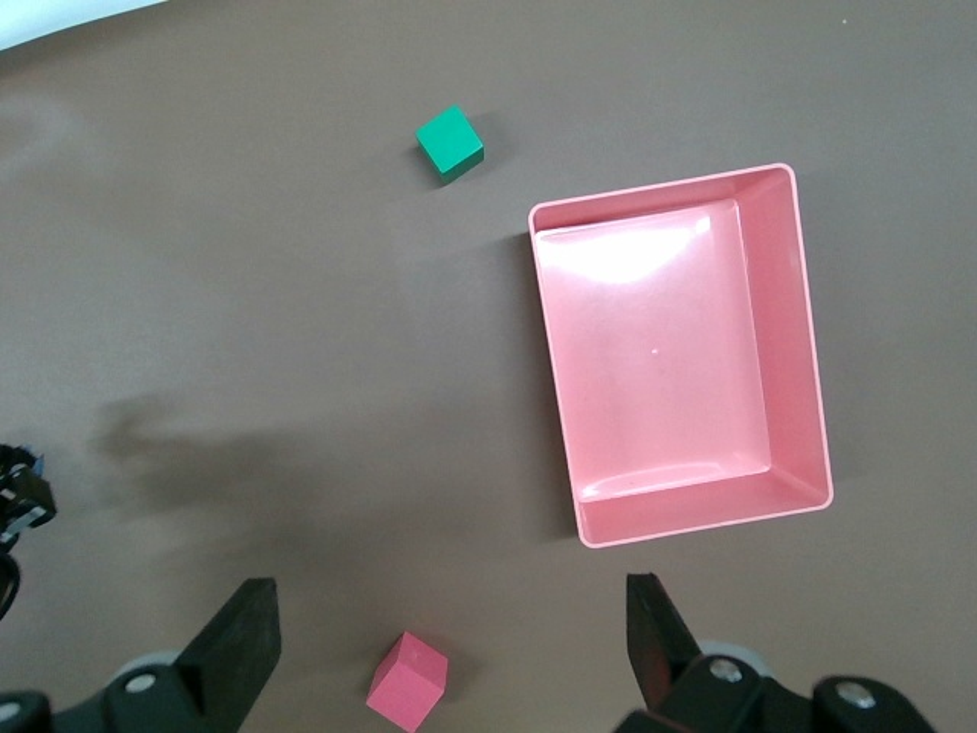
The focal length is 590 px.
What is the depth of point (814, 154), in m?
0.612
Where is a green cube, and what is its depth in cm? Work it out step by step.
Pixel: (451, 141)
Edge pixels: (432, 118), (467, 170)
Size in pixels = sqrt((467 - 432)^2 + (170 - 118)^2) = 63 px
True size: about 5.8 cm
Distance = focal length * true size / size in pixels = 590 * 5.8 / 63 = 54.3 cm
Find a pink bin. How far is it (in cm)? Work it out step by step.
Pixel: (802, 321)
Edge pixels: (554, 378), (813, 335)
Size in pixels = sqrt((813 - 554)^2 + (378 - 335)^2) = 263 px
True size: about 25.3 cm
Distance = focal length * true size / size in pixels = 590 * 25.3 / 263 = 56.8 cm
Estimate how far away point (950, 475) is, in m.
0.648
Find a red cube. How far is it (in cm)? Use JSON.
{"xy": [408, 675], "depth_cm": 60.5}
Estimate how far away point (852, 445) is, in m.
0.645
